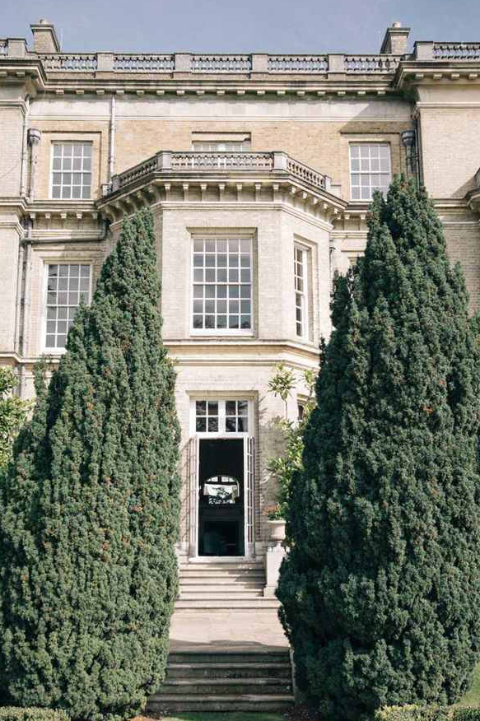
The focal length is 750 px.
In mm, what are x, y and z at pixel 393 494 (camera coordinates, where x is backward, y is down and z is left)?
(-8335, 1487, -1701)

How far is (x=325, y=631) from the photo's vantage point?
8.51m

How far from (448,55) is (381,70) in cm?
186

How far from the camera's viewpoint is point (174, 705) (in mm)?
8975

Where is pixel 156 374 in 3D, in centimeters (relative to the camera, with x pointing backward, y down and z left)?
(-964, 18, 106)

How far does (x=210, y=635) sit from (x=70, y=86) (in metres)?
16.2

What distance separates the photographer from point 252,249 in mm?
18711

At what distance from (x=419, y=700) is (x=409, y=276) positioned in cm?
487

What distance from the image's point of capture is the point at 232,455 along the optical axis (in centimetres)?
2413

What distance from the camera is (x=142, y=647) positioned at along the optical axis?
8.52 metres

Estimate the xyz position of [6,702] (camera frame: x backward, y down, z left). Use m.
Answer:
(-8.29, 3.84, 2.62)

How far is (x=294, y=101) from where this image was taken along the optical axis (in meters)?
21.6

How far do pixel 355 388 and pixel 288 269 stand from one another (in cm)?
993

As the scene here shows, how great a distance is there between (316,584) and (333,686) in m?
1.10

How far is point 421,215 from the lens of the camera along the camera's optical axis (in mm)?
9722

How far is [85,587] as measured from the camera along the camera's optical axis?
8263 millimetres

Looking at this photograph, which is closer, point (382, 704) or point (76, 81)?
point (382, 704)

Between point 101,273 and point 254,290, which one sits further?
point 254,290

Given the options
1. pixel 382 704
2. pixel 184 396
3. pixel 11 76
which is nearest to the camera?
pixel 382 704

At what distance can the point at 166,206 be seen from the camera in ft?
61.0

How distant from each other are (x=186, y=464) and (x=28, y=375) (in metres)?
5.26

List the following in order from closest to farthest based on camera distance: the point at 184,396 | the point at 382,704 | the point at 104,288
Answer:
the point at 382,704
the point at 104,288
the point at 184,396

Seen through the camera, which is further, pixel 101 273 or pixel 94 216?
pixel 94 216
